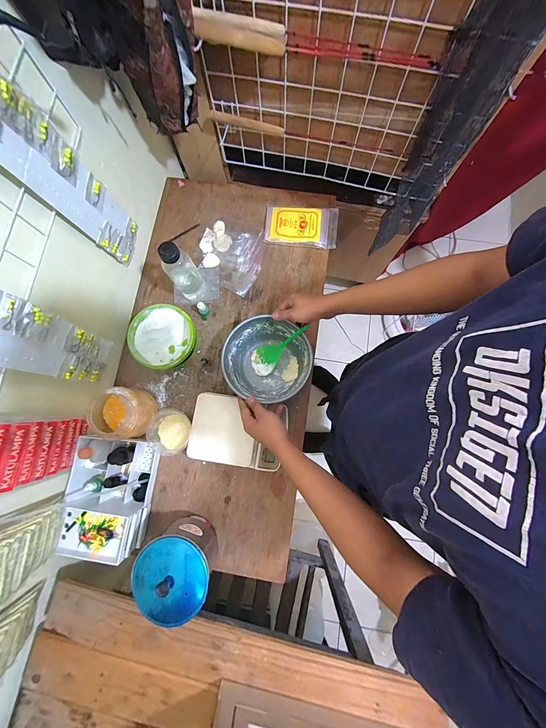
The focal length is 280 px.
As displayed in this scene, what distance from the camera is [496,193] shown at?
1153mm

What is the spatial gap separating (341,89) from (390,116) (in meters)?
0.122

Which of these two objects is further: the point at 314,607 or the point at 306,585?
the point at 314,607

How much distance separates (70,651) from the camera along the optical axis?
52.1 centimetres

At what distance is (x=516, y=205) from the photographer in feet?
4.336

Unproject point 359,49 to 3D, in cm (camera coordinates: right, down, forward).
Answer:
(15.4, -56.1, 49.4)

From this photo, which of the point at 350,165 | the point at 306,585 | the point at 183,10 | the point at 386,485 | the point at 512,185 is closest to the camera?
the point at 386,485

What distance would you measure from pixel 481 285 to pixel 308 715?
75.7 centimetres

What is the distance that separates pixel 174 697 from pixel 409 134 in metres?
1.242

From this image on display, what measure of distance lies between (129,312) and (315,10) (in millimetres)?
692

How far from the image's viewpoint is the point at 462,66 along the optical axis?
1.618 feet

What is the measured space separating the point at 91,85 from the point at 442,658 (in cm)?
91.0

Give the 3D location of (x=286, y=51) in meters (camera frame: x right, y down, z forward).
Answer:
(0.025, -0.572, 0.506)

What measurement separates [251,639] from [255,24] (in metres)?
1.125

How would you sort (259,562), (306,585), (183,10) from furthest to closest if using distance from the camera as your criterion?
(306,585) > (259,562) > (183,10)

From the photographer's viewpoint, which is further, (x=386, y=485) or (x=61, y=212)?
(x=61, y=212)

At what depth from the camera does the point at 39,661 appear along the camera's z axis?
0.518 meters

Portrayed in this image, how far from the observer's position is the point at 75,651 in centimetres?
52.2

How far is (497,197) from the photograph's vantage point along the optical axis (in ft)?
3.817

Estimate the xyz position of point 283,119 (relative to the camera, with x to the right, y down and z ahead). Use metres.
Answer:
(0.024, -0.578, 0.653)

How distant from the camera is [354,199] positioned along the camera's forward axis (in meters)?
0.861

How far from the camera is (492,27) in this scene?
17.32 inches

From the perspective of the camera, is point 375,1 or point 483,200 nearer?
point 375,1
